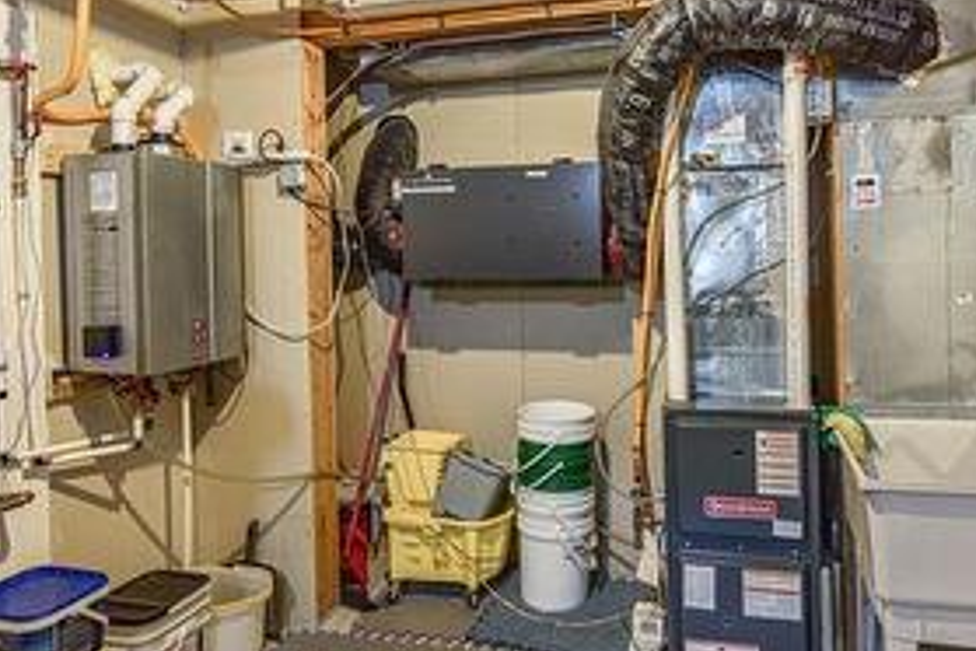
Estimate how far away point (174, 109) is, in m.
2.613
